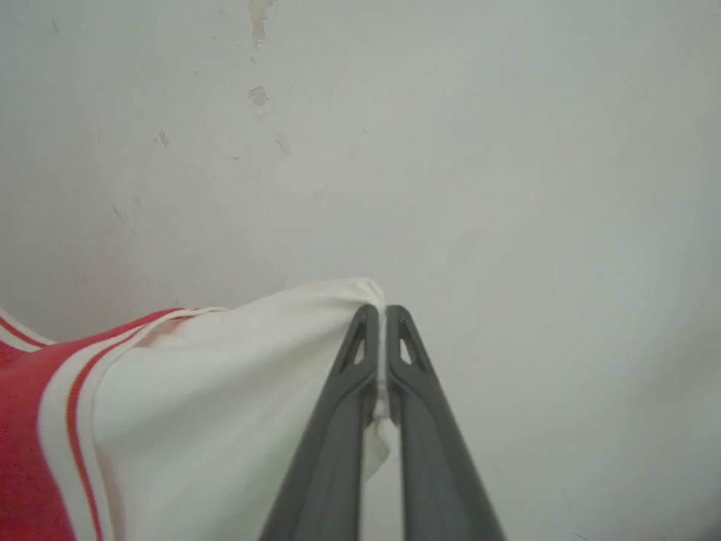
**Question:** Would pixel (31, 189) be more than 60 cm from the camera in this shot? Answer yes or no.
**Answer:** no

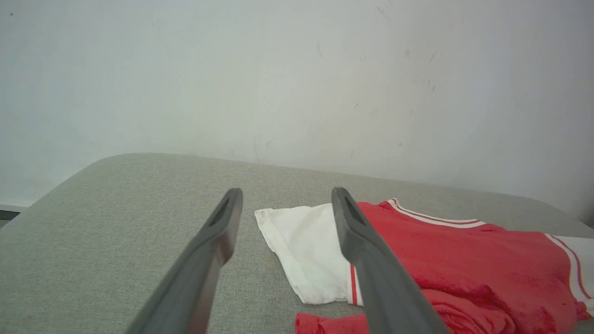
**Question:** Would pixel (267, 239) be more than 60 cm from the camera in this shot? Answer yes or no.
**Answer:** no

